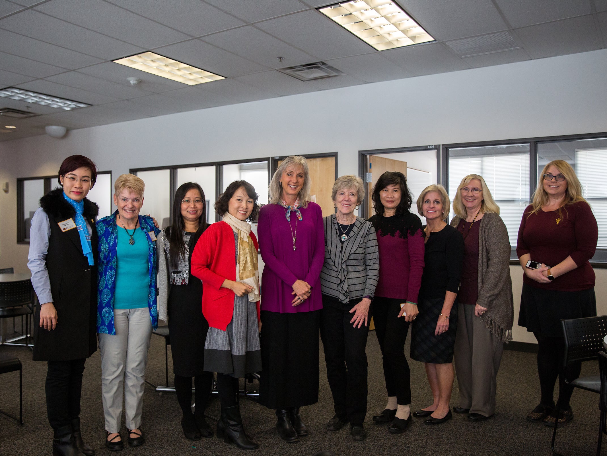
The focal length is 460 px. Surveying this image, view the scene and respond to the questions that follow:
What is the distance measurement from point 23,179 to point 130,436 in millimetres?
8693

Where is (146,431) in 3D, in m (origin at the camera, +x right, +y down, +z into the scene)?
(-0.99, 1.28, 2.89)

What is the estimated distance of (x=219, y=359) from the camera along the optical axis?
8.43 feet

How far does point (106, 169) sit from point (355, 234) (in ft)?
22.5

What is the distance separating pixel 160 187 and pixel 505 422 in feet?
21.0

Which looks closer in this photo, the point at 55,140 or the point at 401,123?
the point at 401,123

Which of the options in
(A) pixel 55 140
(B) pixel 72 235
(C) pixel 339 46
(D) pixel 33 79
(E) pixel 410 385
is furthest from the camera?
(A) pixel 55 140

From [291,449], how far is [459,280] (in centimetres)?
141

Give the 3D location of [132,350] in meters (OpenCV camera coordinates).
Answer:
(-0.98, 0.70, 2.62)

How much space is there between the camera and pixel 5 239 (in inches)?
383

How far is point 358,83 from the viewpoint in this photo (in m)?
5.72

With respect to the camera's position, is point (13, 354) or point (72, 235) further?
point (13, 354)

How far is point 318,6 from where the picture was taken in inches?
145

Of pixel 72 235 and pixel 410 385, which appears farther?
pixel 410 385

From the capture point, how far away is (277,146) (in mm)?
6502

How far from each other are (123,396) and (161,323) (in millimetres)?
1280

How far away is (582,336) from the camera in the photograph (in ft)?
8.42

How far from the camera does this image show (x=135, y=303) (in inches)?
102

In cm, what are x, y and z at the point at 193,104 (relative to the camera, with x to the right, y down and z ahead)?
(-165, -184, 683)

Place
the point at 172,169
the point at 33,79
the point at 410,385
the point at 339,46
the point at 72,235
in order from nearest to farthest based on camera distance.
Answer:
1. the point at 72,235
2. the point at 410,385
3. the point at 339,46
4. the point at 33,79
5. the point at 172,169

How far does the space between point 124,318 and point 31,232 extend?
67 centimetres

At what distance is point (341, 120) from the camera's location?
5.98 m

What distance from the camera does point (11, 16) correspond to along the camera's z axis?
12.5 ft
